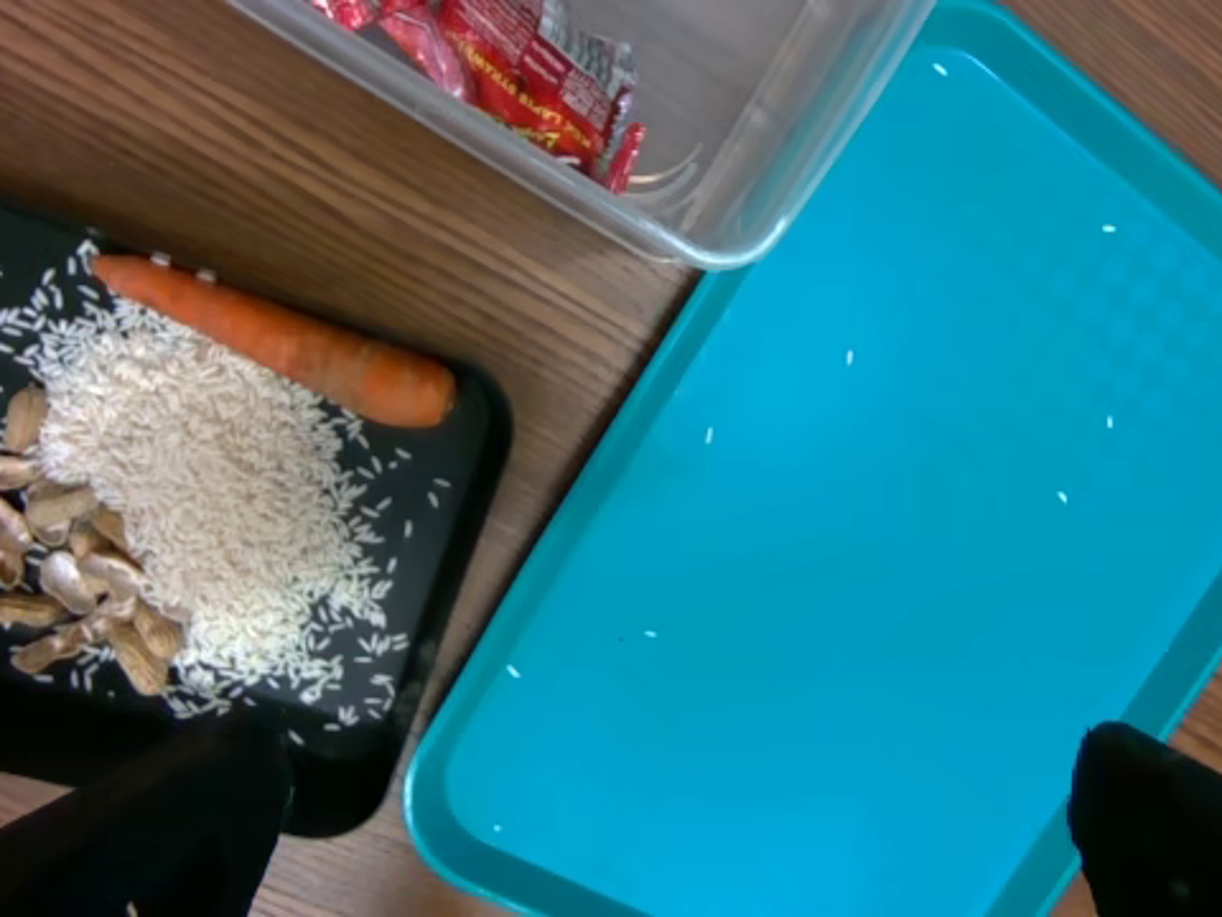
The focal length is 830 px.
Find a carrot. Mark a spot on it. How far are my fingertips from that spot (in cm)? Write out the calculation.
Where the fingertips would meet: at (673, 753), depth ≈ 9.5 cm
Carrot: at (383, 380), depth ≈ 28.6 cm
Forward = object depth - fingertip depth = 28.6 - 9.5 = 19.1 cm
Right of the fingertips ≈ -10.2 cm
Down from the fingertips ≈ -6.1 cm
Distance = sqrt(forward^2 + right^2 + down^2) = sqrt(19.1^2 + (-10.2)^2 + (-6.1)^2) = 22.5 cm
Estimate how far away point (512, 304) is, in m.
0.317
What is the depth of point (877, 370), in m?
0.343
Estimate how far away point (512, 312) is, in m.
0.318
